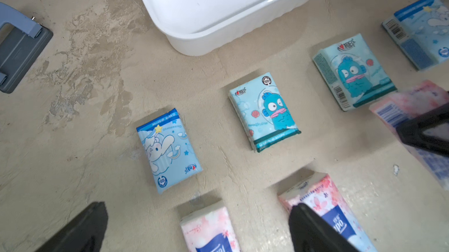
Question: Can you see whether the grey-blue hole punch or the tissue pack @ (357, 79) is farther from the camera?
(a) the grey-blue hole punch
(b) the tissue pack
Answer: a

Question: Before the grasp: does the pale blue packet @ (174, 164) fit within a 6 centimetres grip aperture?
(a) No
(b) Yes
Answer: b

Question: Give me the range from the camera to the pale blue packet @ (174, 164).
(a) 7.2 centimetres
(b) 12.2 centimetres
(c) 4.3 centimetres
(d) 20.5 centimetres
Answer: d

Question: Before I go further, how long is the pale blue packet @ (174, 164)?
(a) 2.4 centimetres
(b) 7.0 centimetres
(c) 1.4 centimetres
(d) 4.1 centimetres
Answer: b

